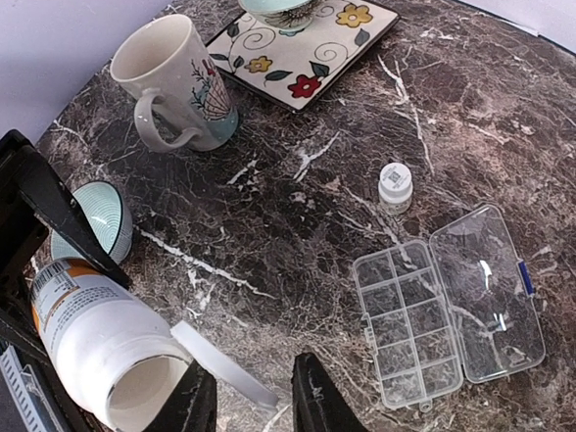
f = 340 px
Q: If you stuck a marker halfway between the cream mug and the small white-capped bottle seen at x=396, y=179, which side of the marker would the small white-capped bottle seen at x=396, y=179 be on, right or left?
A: right
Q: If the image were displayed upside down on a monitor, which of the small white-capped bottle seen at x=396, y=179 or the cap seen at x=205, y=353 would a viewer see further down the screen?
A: the small white-capped bottle
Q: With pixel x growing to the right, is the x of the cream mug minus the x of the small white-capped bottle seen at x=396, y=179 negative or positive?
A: negative
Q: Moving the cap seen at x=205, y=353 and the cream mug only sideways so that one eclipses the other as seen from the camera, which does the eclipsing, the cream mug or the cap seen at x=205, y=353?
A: the cap
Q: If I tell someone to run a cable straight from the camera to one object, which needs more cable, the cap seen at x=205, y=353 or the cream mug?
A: the cream mug
